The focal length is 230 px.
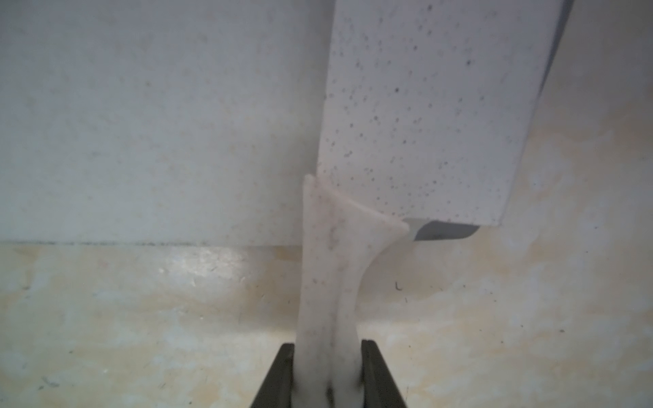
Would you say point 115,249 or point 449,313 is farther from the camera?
point 449,313

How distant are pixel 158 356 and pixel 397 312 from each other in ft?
0.368

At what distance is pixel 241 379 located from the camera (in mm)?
112

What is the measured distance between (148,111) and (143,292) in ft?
0.217

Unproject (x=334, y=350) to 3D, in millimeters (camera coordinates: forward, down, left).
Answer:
(77, 44, -4)

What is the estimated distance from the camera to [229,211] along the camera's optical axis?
84mm

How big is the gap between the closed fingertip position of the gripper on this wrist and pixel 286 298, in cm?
2.3

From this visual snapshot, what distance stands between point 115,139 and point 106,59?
0.021 metres

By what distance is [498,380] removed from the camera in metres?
0.136

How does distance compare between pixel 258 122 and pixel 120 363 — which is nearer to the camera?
pixel 258 122

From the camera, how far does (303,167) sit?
0.277ft

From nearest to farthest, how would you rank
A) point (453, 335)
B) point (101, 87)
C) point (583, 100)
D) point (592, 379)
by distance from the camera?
point (101, 87), point (583, 100), point (453, 335), point (592, 379)

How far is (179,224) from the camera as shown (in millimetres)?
84

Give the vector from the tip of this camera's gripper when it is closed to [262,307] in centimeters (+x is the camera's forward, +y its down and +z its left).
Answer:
(0.6, -1.1, 2.8)

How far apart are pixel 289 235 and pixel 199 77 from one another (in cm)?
5.8

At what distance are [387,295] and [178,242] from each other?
91 millimetres

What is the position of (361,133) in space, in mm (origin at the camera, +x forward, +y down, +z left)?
(76, -24, -13)

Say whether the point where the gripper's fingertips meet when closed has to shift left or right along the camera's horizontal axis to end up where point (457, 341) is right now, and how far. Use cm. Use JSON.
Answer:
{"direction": "right", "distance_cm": 7.1}

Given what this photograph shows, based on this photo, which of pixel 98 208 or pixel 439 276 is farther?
pixel 439 276

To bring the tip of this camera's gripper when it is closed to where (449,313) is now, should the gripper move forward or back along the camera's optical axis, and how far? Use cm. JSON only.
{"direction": "forward", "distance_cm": 2.1}

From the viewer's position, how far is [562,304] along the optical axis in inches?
4.85

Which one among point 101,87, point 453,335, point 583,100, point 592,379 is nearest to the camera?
point 101,87

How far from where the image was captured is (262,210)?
86mm

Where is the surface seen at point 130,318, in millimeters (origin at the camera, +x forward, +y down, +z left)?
(96, 42, 81)

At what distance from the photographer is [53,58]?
6.5cm

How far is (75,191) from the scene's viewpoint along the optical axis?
77mm

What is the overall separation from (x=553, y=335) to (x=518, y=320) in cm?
3.0
